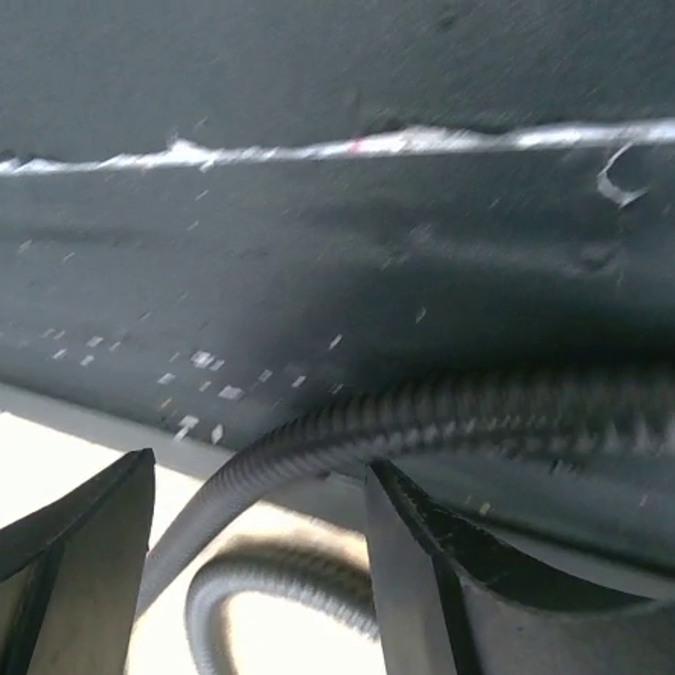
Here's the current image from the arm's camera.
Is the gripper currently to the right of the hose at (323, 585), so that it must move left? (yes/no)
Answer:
no
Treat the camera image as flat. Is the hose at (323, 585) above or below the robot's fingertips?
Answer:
below
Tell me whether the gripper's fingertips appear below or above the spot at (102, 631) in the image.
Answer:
above
